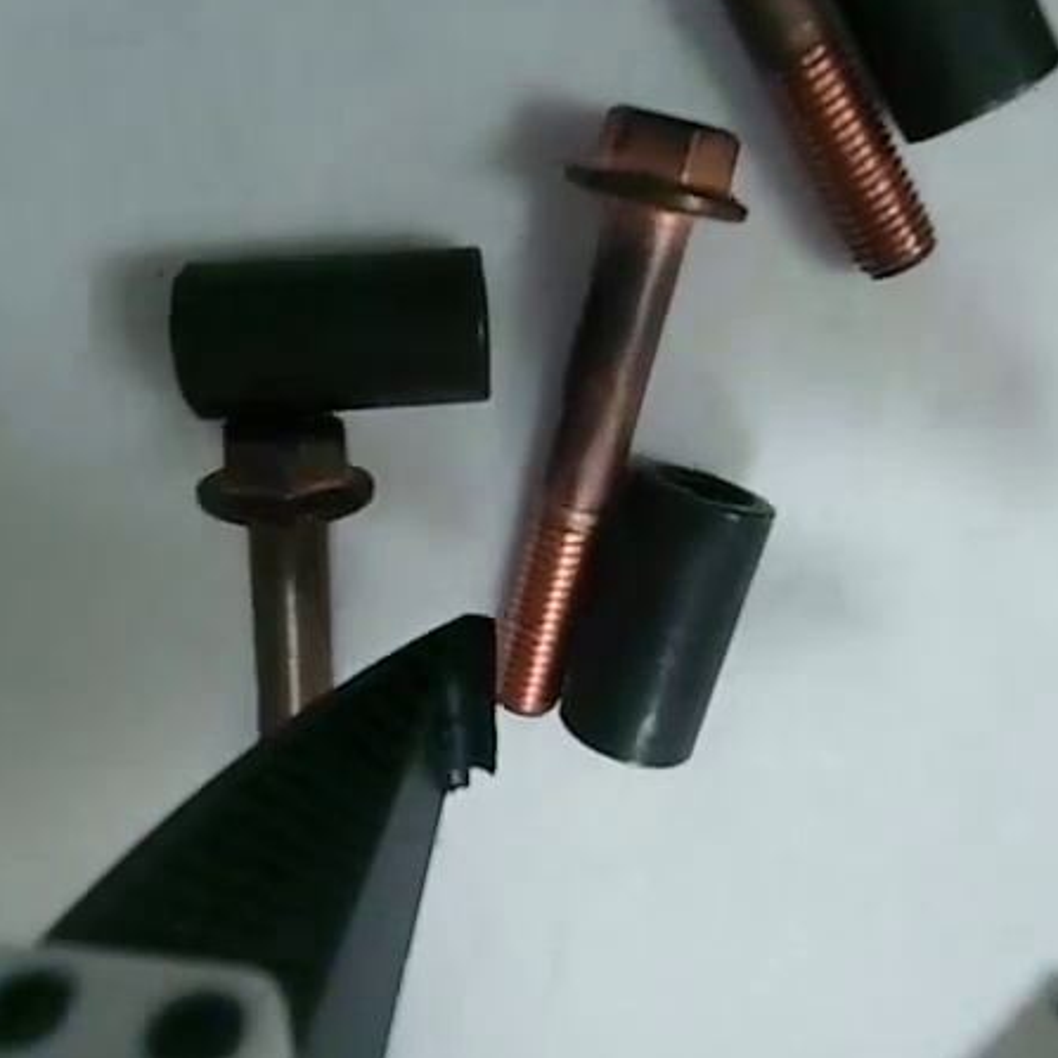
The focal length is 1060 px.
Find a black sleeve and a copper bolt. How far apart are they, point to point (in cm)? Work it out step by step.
Black sleeve: pixel (666, 611), depth ≈ 12.8 cm
Copper bolt: pixel (618, 398), depth ≈ 12.5 cm
Gap across the image ≈ 2.6 cm
Depth gap = 12.8 − 12.5 = 0.3 cm
Distance = √(gap across the image² + depth gap²) = √(2.6² + 0.3²) = 2.6 cm
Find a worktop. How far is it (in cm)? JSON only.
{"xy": [72, 79], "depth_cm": 12.3}
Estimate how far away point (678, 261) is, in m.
0.12
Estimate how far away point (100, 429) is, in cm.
13.3
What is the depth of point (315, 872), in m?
0.09
